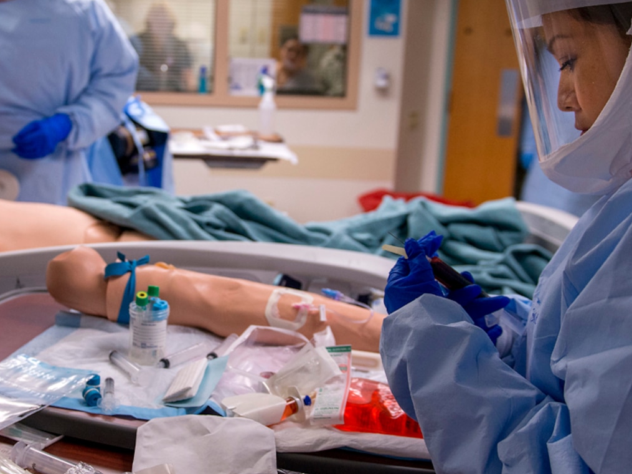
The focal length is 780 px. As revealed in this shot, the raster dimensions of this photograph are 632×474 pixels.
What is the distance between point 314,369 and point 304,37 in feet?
15.5

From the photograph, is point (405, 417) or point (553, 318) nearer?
point (553, 318)

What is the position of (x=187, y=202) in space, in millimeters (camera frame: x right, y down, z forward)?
(-379, -102, 2259)

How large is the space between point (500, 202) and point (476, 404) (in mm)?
1641

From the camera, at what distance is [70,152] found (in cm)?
304

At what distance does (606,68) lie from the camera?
2.94 feet

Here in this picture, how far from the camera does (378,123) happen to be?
227 inches

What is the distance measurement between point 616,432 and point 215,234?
1498 mm

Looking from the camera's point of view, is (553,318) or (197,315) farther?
(197,315)

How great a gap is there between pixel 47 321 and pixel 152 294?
11.6 inches

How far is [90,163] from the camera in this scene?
3.33 metres

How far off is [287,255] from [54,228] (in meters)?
0.80

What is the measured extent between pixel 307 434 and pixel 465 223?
4.46ft

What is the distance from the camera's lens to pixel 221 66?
5.55m

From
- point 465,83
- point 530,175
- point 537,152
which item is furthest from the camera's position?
point 465,83

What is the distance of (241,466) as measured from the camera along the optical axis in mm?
1039

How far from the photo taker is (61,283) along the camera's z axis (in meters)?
1.52

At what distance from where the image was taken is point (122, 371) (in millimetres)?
1298

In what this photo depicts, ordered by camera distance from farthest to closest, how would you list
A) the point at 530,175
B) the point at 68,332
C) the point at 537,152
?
the point at 530,175, the point at 68,332, the point at 537,152

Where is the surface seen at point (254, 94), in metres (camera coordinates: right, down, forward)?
(-0.45, -1.04, 5.65)

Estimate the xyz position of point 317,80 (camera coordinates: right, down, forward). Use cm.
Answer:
(0, -116, 578)

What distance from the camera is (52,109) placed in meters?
2.98

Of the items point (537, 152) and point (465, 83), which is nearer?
point (537, 152)
